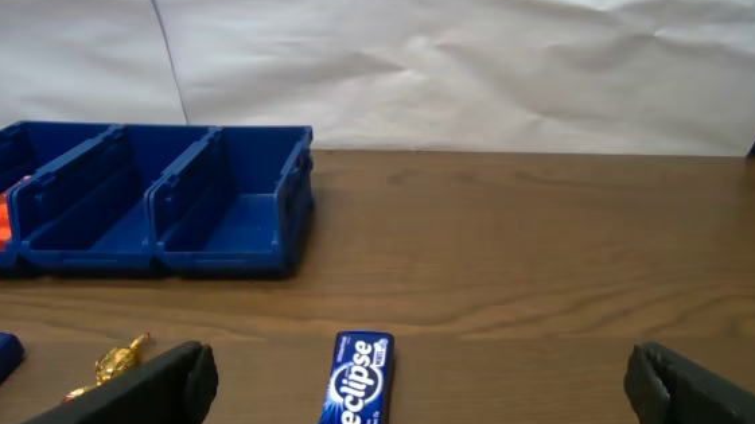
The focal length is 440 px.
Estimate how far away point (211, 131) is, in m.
0.444
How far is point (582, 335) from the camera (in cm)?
33.2
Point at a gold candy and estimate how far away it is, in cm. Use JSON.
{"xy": [123, 358], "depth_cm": 28.6}
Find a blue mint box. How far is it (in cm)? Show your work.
Position in the image: (353, 423)
Edge pixels: (327, 386), (390, 392)
Size in pixels = sqrt((390 - 327)**2 + (392 - 386)**2) = 63 px
Physical size ~ 3.7 cm
Distance = focal length * physical size / size in pixels = 440 * 3.7 / 63 = 25.8 cm
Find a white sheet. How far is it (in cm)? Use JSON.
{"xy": [84, 55], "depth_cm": 54.0}
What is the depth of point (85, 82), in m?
0.557
